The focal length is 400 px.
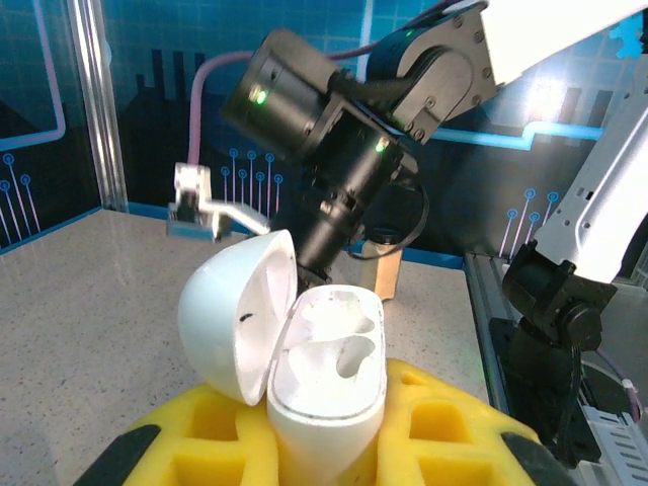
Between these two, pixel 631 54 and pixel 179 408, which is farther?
pixel 631 54

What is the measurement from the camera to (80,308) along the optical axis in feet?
1.62

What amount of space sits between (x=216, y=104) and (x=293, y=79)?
540 millimetres

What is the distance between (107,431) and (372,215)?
20.95 inches

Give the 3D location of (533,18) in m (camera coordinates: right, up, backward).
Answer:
(0.132, 0.141, -0.246)

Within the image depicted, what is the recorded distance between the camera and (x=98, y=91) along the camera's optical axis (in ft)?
2.44

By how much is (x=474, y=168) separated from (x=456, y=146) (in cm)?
5.0

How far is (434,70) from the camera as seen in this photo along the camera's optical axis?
23.1 cm

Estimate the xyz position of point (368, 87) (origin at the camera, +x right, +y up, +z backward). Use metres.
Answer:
(0.027, 0.095, -0.241)

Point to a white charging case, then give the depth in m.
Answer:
(330, 375), 0.067 m

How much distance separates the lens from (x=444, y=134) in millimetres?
655

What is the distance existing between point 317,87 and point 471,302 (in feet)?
1.46

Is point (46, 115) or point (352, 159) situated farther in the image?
point (46, 115)

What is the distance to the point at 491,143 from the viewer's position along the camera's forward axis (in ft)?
2.11

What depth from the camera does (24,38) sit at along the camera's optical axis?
619 millimetres

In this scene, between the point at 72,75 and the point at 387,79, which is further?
the point at 72,75

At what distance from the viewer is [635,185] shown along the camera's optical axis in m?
0.32

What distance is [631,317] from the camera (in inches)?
22.54
